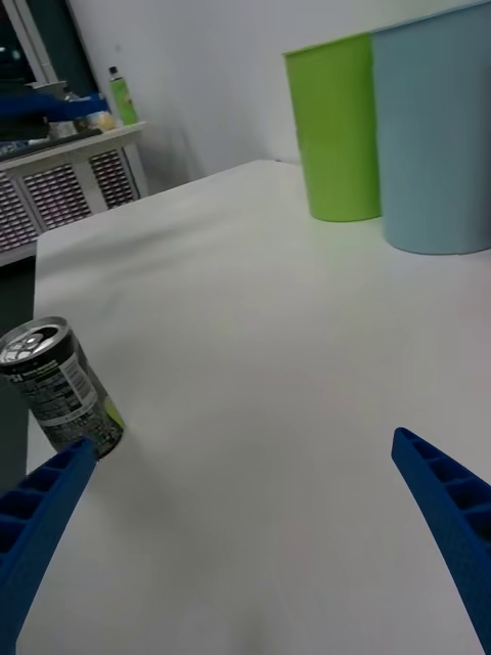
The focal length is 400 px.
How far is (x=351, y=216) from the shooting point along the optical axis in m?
0.571

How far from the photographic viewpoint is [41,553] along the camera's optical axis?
98 millimetres

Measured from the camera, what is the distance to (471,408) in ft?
0.871

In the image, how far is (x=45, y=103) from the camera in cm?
49.4

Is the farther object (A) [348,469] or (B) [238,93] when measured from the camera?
(B) [238,93]

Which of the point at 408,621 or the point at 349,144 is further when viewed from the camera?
the point at 349,144

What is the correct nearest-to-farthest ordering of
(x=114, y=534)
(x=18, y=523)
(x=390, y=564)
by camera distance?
(x=18, y=523)
(x=390, y=564)
(x=114, y=534)

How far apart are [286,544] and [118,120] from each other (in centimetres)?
198.7

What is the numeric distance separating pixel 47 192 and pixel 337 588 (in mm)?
3598

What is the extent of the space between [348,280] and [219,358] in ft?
0.565

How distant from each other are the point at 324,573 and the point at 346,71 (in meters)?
0.512

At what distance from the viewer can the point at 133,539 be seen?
0.241 metres

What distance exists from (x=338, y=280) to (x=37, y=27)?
3824 mm

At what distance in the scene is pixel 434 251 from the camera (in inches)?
17.38

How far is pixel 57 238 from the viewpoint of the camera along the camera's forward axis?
0.853 m

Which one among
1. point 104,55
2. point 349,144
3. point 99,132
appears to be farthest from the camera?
point 104,55

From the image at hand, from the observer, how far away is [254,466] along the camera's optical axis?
26.7 cm

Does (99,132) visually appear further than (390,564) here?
Yes

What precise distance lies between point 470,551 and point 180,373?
30.2 cm

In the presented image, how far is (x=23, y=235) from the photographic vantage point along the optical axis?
3.270 meters

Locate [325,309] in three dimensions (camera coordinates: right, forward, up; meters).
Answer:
(0.084, 0.404, 0.021)

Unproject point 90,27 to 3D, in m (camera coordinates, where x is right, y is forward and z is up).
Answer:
(-0.967, 2.543, 1.942)

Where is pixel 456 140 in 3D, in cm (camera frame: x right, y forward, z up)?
(20.1, 37.2, 17.7)
